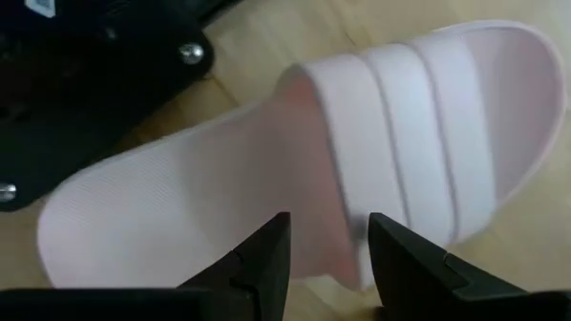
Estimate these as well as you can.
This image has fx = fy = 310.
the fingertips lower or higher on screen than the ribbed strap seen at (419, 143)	Lower.
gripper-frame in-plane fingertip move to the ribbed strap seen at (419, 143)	Right by 0.03 m, up by 0.03 m.
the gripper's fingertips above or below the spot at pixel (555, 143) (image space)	Below.
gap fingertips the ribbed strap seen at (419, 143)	0.04 m.
